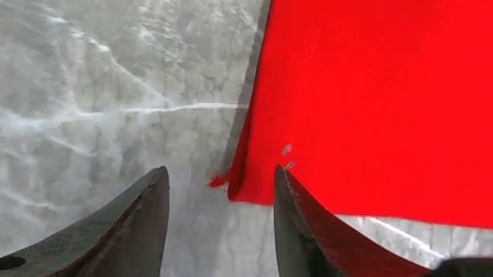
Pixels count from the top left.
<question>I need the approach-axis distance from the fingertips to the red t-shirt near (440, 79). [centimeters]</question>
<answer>5.3</answer>
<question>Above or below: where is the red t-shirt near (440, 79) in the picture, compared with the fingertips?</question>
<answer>above</answer>
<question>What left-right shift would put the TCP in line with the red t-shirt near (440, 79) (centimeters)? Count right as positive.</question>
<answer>8.8</answer>
